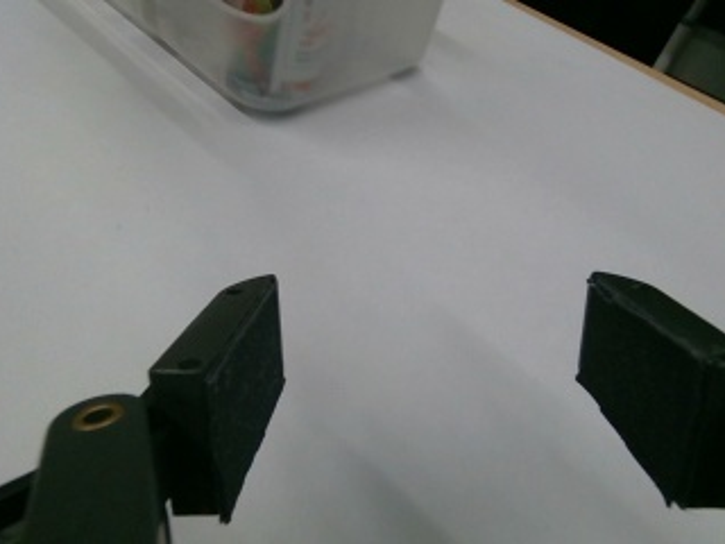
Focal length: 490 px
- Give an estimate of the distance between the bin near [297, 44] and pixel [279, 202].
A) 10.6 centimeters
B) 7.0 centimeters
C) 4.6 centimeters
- B
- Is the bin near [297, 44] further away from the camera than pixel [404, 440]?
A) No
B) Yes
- B
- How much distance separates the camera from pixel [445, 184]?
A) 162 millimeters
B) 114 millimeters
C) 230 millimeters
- C
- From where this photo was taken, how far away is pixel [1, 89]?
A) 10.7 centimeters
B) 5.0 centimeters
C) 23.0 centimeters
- C
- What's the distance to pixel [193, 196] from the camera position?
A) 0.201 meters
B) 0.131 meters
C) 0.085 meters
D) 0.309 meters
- A
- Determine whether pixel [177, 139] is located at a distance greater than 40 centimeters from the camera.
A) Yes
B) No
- B
